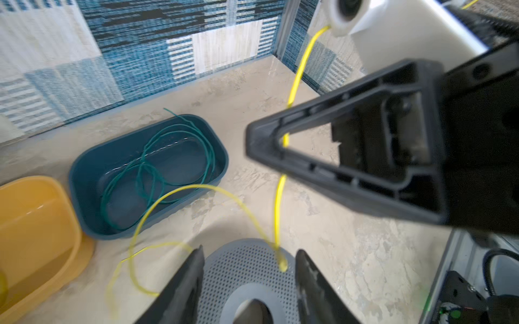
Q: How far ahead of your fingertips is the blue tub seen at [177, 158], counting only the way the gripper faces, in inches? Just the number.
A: 11.8
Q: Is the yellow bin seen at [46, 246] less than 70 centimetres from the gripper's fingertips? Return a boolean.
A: true
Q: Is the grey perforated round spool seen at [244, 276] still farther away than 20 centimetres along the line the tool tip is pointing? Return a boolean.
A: false
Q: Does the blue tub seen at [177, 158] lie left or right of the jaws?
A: left
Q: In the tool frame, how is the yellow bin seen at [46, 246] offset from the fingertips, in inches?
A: left by 12.6; down by 6.4; forward by 5.5
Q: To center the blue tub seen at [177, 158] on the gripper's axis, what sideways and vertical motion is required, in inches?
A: left by 6.1; down by 3.8
